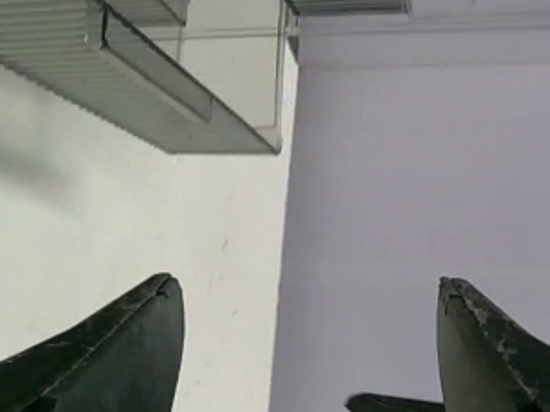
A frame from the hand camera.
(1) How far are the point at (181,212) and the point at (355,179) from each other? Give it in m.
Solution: About 0.369 m
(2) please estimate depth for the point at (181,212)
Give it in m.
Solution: About 0.476 m
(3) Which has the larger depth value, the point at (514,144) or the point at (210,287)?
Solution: The point at (514,144)
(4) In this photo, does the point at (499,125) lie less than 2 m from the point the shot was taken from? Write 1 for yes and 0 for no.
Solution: 1
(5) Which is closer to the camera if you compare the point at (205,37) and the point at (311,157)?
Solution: The point at (205,37)
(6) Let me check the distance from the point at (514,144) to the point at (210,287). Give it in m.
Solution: About 0.417 m
